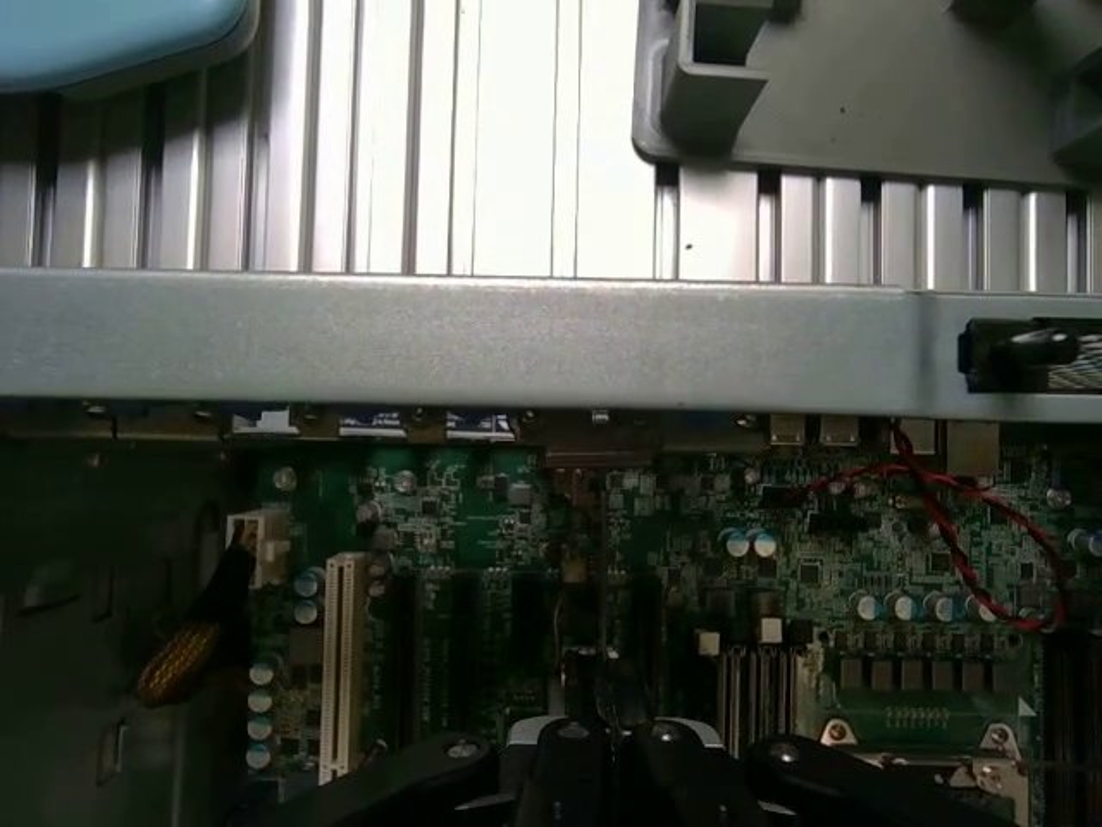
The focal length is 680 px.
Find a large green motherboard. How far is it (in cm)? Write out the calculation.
Pixel: (770, 607)
Edges: (250, 609), (1040, 639)
Apparent size = √((1040 - 250)² + (639 - 609)²) = 791 px
Actual size ≈ 27.5 cm
Depth = focal length · actual size / apparent size = 680 · 27.5 / 791 = 23.6 cm
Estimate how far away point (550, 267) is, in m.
0.258
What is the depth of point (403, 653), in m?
0.232
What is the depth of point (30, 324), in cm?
8.5
